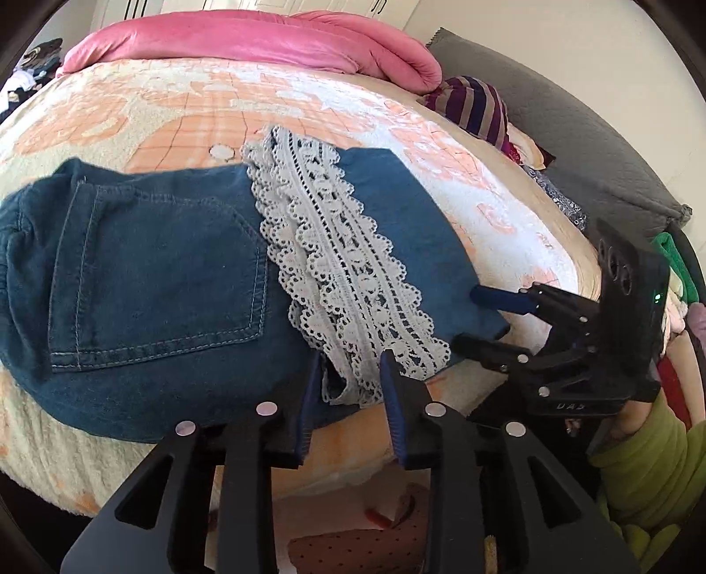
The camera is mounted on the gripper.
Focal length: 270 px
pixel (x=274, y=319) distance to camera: 12.5cm
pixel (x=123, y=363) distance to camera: 7.2cm
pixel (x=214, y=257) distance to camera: 12.3cm
